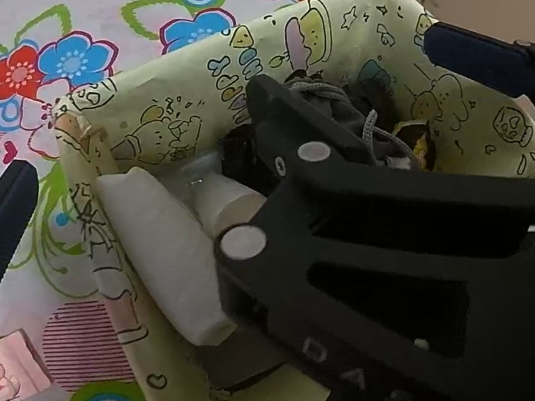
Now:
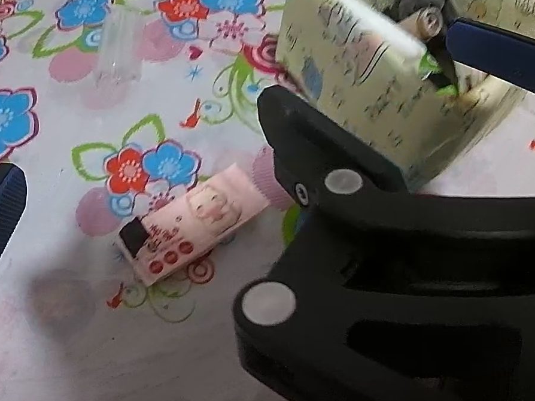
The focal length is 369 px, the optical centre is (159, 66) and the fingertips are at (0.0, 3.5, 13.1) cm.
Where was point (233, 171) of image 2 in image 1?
[18, 339]
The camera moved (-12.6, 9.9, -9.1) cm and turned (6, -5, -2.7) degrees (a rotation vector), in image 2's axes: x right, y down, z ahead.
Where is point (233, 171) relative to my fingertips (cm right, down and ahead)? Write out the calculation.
Same point in image 1: (18, 339)
Lens distortion: too large to triangulate
Depth by eye ≈ 23.8 cm
Right of the camera ≈ 4.9 cm
Down from the camera ≈ 7.1 cm
Offset = (right, down, depth) − fingertips = (4.9, 7.1, 23.8) − (0.0, 3.5, 13.1) = (4.9, 3.6, 10.7) cm
Between the fingers? no
